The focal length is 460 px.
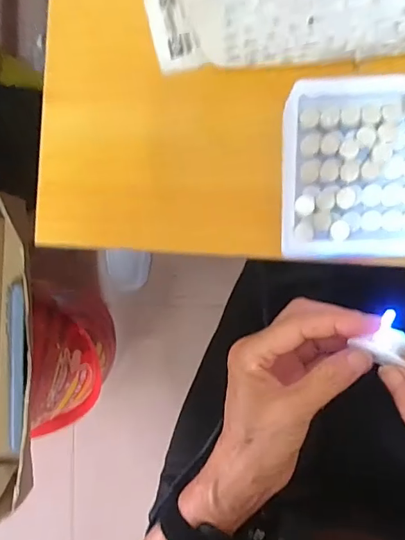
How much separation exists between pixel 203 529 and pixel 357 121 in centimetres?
25.5

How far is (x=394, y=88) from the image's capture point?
0.910 ft

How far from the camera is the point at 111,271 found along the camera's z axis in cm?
82.0

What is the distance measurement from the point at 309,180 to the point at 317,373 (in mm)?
112

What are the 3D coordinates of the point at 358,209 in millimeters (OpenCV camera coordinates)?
(92, -33, 281)

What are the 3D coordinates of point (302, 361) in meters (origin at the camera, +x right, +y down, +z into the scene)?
(0.064, 0.060, 0.293)

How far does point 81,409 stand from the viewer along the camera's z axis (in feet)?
2.321

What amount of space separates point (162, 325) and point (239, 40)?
62.3cm

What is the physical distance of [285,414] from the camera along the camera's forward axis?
24.4cm

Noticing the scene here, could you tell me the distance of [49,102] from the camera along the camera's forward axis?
1.109 feet

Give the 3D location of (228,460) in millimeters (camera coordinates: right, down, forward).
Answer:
(14, 110, 252)

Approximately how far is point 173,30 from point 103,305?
0.565m

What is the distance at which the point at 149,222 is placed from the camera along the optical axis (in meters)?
0.362

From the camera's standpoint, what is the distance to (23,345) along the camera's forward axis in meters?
0.422

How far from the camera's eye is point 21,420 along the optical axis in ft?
1.378

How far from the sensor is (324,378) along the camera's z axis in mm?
250
